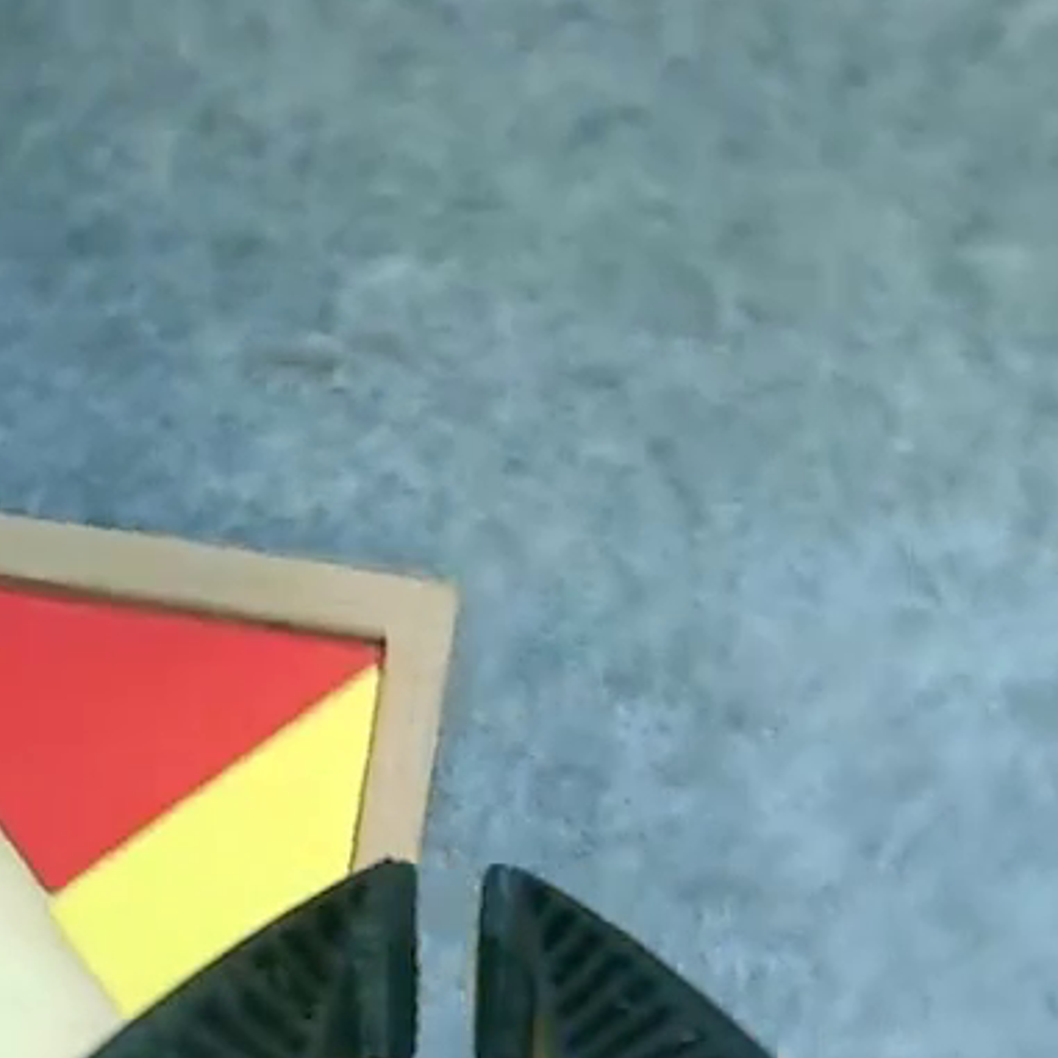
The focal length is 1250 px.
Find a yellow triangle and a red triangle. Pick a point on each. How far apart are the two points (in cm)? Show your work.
Yellow triangle: pixel (254, 842), depth ≈ 20.4 cm
Red triangle: pixel (81, 712), depth ≈ 20.6 cm
Difference in the image plane ≈ 3.6 cm
Depth difference = 20.6 - 20.4 = 0.2 cm
Distance = sqrt(difference in the image plane^2 + depth difference^2) = sqrt(3.6^2 + 0.2^2) = 3.6 cm
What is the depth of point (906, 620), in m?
0.204
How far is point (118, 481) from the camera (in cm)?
21.5
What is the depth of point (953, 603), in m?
0.204
